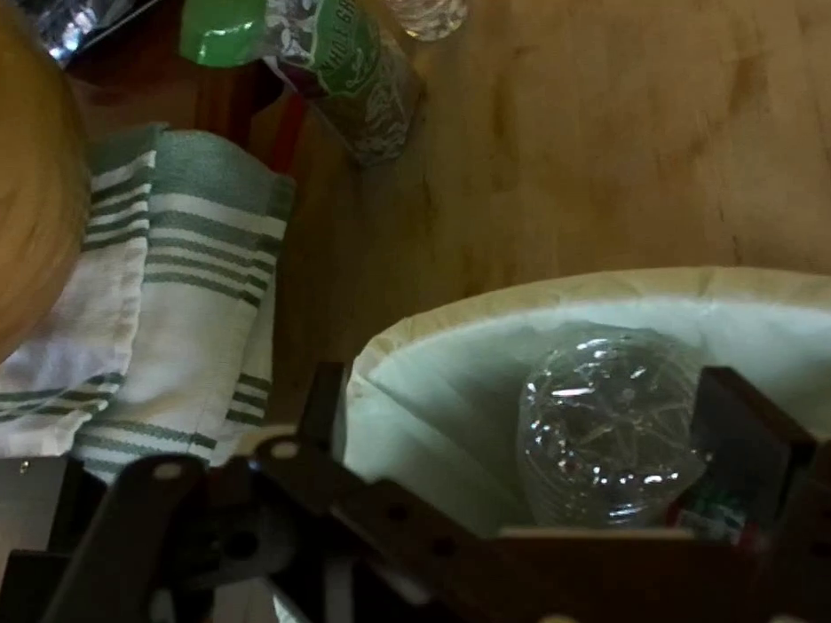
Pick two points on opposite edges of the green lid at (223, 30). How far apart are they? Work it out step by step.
True span ≈ 4.8 cm
Endpoints: (181, 30), (265, 30)
Span in pixels = 265 - 181 = 84 px
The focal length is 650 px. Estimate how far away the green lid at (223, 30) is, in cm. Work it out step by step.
Distance = focal length * true span / span in pixels = 650 * 4.8 / 84 = 37.1 cm
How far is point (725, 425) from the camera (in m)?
0.144
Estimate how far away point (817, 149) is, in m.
0.391
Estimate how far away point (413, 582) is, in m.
0.080
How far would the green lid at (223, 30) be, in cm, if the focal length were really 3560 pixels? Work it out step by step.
Distance = focal length * true span / span in pixels = 3560 * 4.8 / 84 = 203.4 cm
